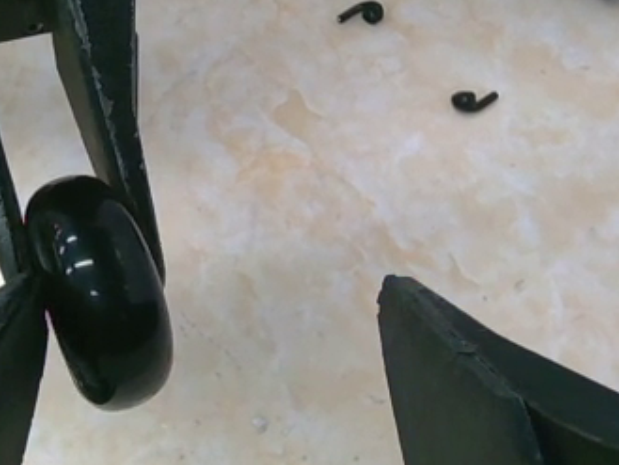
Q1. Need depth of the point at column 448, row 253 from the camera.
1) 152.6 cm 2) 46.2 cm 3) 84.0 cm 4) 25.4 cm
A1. 2) 46.2 cm

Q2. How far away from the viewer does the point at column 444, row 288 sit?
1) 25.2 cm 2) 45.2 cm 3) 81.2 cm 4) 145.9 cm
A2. 2) 45.2 cm

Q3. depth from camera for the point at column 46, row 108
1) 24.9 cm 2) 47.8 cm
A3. 2) 47.8 cm

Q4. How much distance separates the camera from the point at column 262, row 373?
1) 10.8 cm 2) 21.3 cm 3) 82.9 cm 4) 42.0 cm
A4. 4) 42.0 cm

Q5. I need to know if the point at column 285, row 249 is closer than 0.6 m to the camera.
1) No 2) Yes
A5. 2) Yes

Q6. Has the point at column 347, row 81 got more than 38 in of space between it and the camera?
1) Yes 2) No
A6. 2) No

